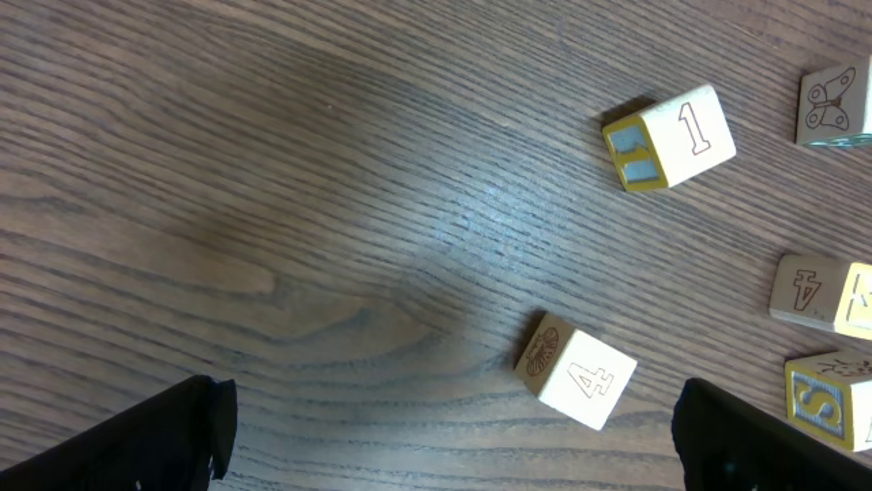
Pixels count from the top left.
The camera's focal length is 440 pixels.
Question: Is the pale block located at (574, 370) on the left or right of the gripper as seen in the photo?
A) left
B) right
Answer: B

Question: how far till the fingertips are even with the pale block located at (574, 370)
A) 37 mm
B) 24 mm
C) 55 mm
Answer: C

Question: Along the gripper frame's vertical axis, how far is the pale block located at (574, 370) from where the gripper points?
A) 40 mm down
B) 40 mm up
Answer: A

